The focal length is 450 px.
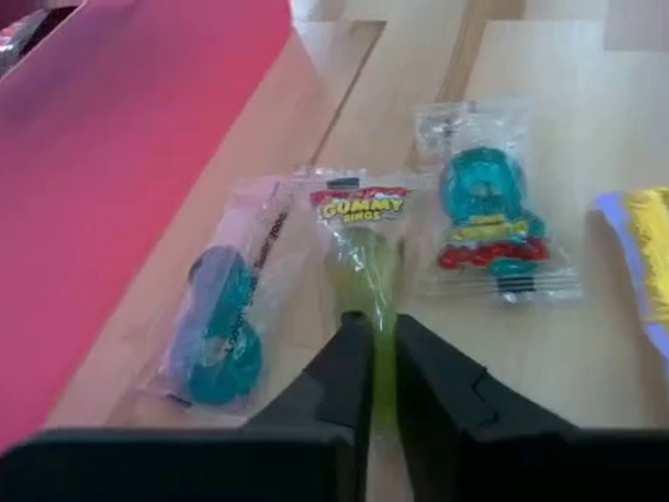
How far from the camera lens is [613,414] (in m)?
0.095

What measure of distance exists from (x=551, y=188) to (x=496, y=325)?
48 mm

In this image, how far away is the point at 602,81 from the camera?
0.502ft

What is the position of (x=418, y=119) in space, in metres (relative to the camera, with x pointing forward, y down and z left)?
(0.162, -0.047, -0.030)

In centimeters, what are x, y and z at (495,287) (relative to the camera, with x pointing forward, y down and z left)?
(11.8, 1.0, -4.2)

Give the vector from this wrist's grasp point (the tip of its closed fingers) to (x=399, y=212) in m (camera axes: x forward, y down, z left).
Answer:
(0.030, -0.032, -0.009)

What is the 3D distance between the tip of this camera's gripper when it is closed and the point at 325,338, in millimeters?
18

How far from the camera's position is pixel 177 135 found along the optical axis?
0.154 meters

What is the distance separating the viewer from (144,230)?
14.8cm

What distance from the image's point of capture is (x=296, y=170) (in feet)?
0.525

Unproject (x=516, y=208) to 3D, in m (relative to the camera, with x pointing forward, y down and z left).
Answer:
(0.125, -0.012, -0.051)

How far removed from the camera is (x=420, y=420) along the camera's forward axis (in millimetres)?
75

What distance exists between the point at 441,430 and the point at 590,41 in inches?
6.52

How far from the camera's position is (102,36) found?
118 mm

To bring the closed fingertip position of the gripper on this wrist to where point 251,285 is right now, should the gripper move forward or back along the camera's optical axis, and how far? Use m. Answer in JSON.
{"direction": "forward", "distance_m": 0.025}

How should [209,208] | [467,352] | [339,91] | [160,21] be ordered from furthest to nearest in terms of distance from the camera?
[339,91]
[209,208]
[160,21]
[467,352]

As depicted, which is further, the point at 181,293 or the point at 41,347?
the point at 181,293

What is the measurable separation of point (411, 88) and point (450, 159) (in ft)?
0.146

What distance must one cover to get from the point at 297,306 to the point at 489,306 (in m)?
0.052

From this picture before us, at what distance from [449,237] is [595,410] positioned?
0.053 meters

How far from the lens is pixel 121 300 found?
14.4 centimetres

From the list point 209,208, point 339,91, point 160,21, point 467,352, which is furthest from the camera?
point 339,91

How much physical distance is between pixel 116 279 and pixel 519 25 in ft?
0.584

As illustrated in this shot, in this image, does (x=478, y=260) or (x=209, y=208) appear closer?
(x=478, y=260)

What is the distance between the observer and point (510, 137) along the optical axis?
0.147 m

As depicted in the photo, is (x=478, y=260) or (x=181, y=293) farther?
(x=181, y=293)

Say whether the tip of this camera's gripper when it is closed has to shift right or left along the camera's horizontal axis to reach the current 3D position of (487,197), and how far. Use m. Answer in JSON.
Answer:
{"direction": "right", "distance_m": 0.032}
